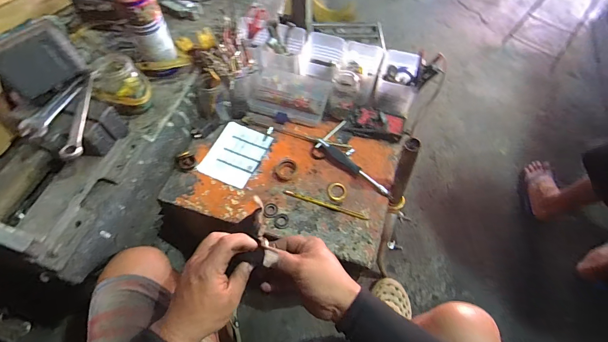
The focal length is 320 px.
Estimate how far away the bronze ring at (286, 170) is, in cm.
65.0
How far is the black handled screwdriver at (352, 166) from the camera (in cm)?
65.6
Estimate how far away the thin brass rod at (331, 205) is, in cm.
62.4
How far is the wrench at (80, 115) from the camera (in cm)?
51.7
